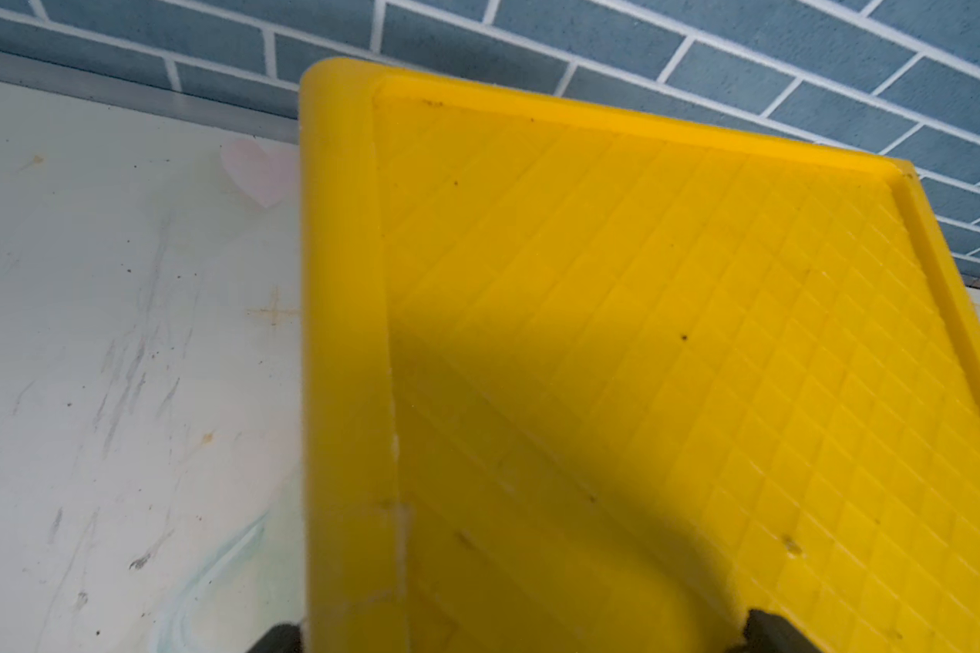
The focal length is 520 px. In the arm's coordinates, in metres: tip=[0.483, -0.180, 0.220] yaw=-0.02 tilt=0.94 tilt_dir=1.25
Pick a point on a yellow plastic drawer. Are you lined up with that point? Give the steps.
Yellow plastic drawer: at (661, 410)
Spot straight below the gripper: (524, 626)
Gap right in the image ≈ 0.024 m
Gap up in the image ≈ 0.036 m
Image right, in the arm's axes = (cos(yaw), sin(yaw)) = (cos(-0.02), sin(-0.02)) = (1.000, -0.020)
Image up, in the arm's axes = (-sin(yaw), cos(yaw)) = (0.020, 1.000)
Move = gap right × image right + gap up × image up = 0.024 × (1.000, -0.020) + 0.036 × (0.020, 1.000) = (0.025, 0.036) m
Target = tip + move = (0.483, -0.180) + (0.025, 0.036) = (0.508, -0.144) m
Distance to move = √(0.025² + 0.036²) = 0.044 m
Lined up (within 0.02 m)? 0.044 ≥ 0.02, so no
